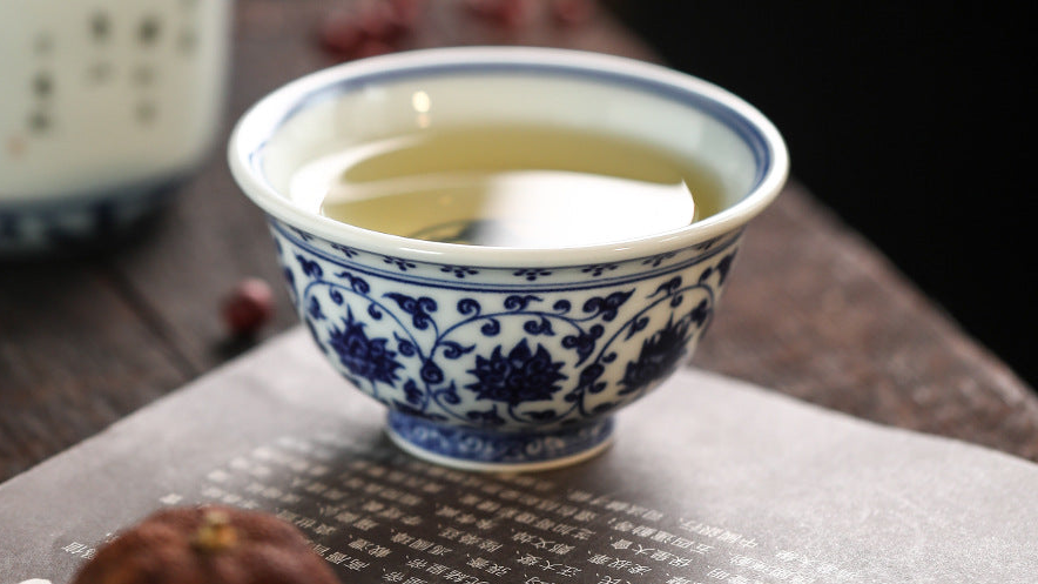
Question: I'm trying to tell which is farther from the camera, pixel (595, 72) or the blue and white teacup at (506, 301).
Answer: pixel (595, 72)

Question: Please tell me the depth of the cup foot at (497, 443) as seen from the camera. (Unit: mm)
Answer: 364 mm

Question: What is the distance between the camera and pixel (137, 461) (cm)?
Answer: 36.9 cm

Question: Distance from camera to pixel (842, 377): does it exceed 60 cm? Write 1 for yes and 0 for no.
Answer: 0

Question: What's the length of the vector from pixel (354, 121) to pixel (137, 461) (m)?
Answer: 0.062 m

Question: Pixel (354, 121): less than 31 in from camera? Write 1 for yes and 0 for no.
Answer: 1

